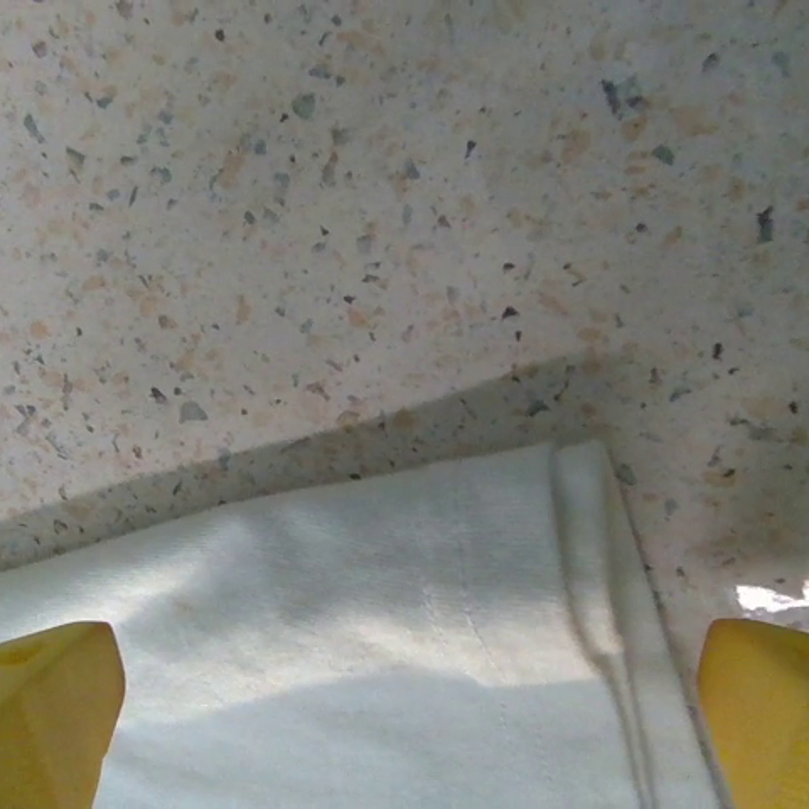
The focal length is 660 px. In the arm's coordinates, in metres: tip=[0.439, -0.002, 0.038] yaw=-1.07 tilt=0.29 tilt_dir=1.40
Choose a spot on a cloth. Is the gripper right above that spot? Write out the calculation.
Cloth: at (435, 636)
Where the gripper would land: (434, 581)
Gap right in the picture ≈ 0.001 m
Gap up in the picture ≈ -0.011 m
Picture right, in the arm's axes = (cos(yaw), sin(yaw)) = (cos(-1.07), sin(-1.07)) = (0.480, -0.877)
Picture up, in the arm's axes = (-sin(yaw), cos(yaw)) = (0.877, 0.480)
Move = gap right * picture right + gap up * picture up = 0.001 * (0.480, -0.877) + (-0.011) * (0.877, 0.480) = (-0.009, -0.006) m
Target = tip + move = (0.439, -0.002) + (-0.009, -0.006) = (0.430, -0.008) m
Distance to move = sqrt((-0.009)^2 + (-0.006)^2) = 0.011 m
Lined up (within 0.02 m)? 0.011 < 0.02, so yes
